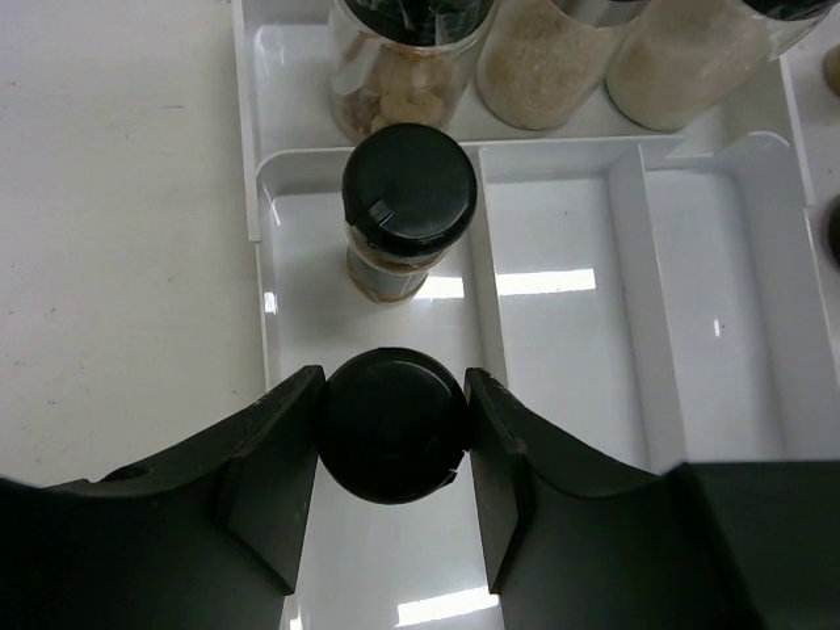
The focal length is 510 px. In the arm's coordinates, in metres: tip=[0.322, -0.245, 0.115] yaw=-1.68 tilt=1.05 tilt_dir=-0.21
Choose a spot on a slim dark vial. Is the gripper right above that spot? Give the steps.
Slim dark vial: at (395, 425)
Where the gripper would land: (394, 379)
Offset right in the image ≈ -0.002 m
Offset up in the image ≈ -0.012 m
Image right, in the arm's axes = (cos(yaw), sin(yaw)) = (cos(-1.68), sin(-1.68)) = (-0.109, -0.994)
Image up, in the arm's axes = (-sin(yaw), cos(yaw)) = (0.994, -0.109)
Move = offset right × image right + offset up × image up = -0.002 × (-0.109, -0.994) + (-0.012) × (0.994, -0.109) = (-0.012, 0.003) m
Goal = tip + move = (0.322, -0.245) + (-0.012, 0.003) = (0.310, -0.242) m
Distance to move = √((-0.012)² + 0.003²) = 0.012 m
Lined up (within 0.02 m)? 0.012 < 0.02, so yes
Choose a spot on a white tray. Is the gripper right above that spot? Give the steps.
White tray: at (565, 330)
Where the gripper would land: (394, 379)
Offset right in the image ≈ 0.100 m
Offset up in the image ≈ 0.030 m
Image right, in the arm's axes = (cos(yaw), sin(yaw)) = (cos(-1.68), sin(-1.68)) = (-0.109, -0.994)
Image up, in the arm's axes = (-sin(yaw), cos(yaw)) = (0.994, -0.109)
Move = offset right × image right + offset up × image up = 0.100 × (-0.109, -0.994) + 0.030 × (0.994, -0.109) = (0.019, -0.103) m
Goal = tip + move = (0.322, -0.245) + (0.019, -0.103) = (0.341, -0.348) m
Distance to move = √(0.019² + (-0.103)²) = 0.105 m
Lined up (within 0.02 m)? 0.105 ≥ 0.02, so no
